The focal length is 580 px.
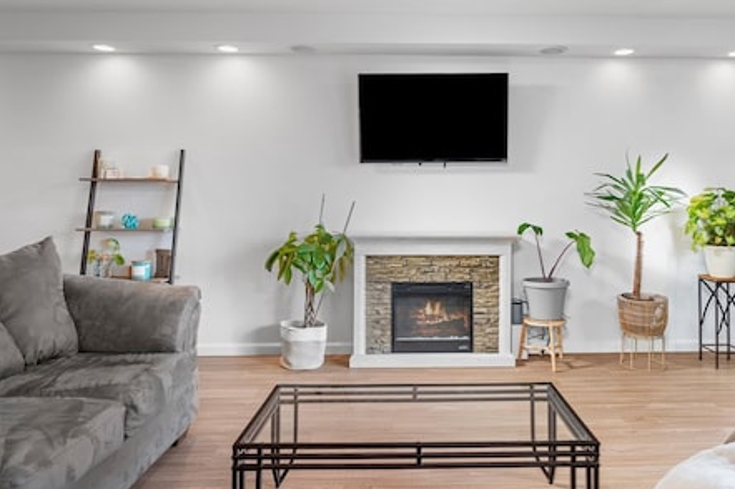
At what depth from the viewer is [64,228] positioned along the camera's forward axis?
4.88 meters

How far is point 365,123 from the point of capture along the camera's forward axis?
450cm

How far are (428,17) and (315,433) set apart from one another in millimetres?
2922

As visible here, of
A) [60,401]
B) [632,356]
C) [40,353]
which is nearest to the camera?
[60,401]

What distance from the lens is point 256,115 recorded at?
4667 millimetres

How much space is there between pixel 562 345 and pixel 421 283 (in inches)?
49.5

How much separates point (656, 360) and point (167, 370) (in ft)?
11.6

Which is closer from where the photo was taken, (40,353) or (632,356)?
(40,353)

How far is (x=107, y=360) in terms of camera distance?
275cm

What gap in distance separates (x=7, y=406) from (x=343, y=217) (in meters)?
2.81

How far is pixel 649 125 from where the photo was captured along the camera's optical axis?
4437 millimetres

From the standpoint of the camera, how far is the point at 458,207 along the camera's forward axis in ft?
15.1

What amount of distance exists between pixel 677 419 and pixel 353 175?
2.84m

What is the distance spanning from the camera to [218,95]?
468 centimetres

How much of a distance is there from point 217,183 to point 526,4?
2.73 metres

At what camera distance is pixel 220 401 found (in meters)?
3.67

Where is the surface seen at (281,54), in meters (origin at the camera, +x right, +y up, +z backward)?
(-0.67, 1.51, -4.58)

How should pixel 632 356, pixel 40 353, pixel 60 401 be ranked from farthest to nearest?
pixel 632 356, pixel 40 353, pixel 60 401

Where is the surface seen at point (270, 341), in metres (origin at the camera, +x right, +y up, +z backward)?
(-0.76, -0.77, -4.77)

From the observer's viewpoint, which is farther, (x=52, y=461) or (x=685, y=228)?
(x=685, y=228)

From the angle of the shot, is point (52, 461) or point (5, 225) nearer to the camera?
point (52, 461)

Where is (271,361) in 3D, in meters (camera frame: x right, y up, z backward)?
(-0.72, -0.89, -4.58)

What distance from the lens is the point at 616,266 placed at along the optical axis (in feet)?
14.8
